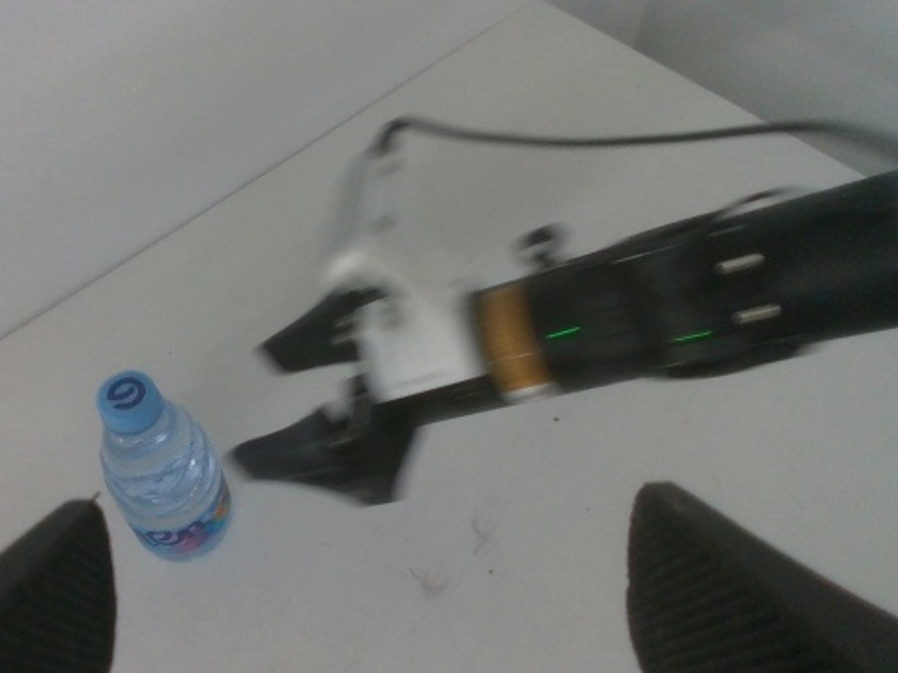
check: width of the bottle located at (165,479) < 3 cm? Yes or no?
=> No.
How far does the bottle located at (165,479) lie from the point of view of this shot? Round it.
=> About 19 in.
